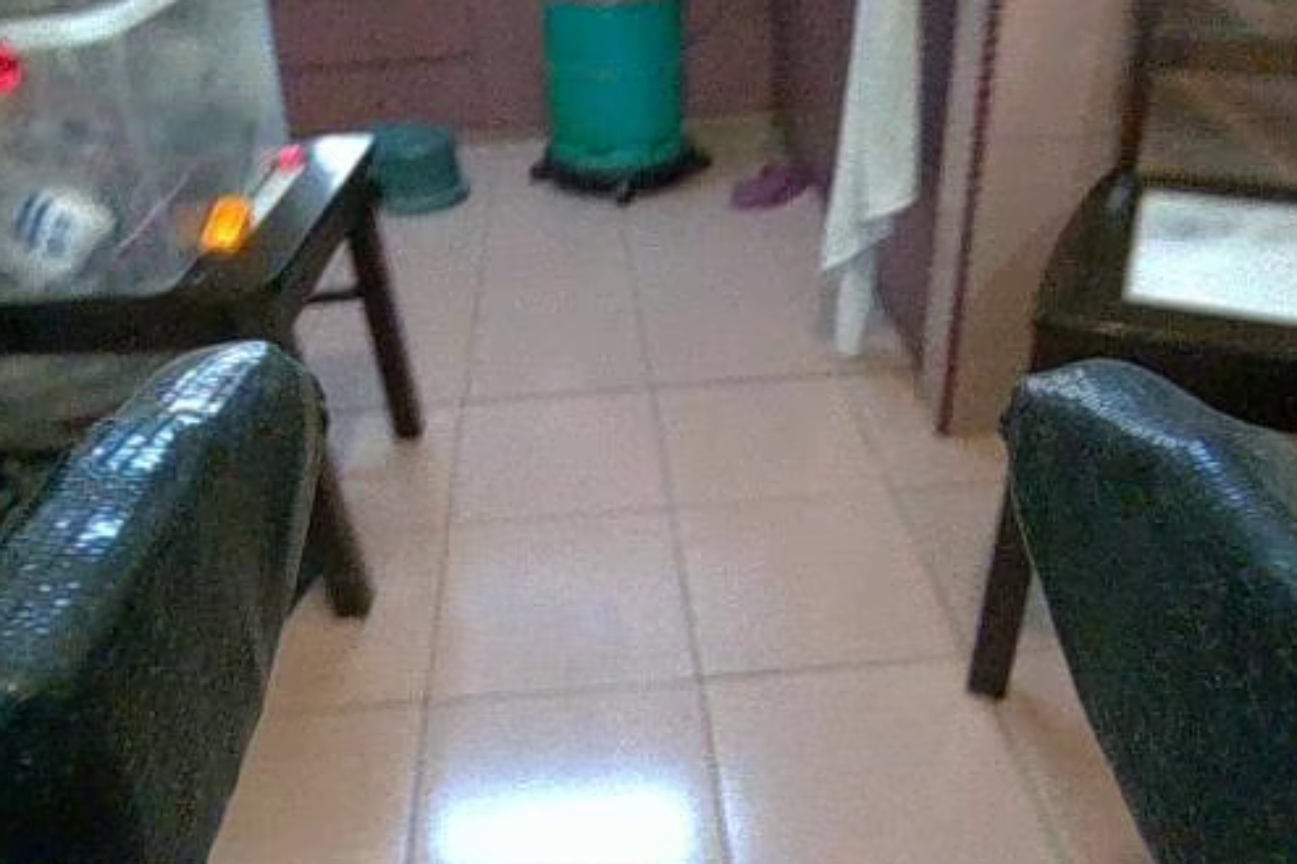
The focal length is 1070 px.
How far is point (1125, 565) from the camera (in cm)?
8.0
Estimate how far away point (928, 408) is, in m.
1.429
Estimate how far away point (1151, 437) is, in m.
0.078
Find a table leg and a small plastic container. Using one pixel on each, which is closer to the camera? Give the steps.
Table leg: pixel (368, 250), depth ~ 128.9 cm
Small plastic container: pixel (53, 153), depth ~ 89.7 cm
Depths: 89.7 < 128.9
Answer: small plastic container
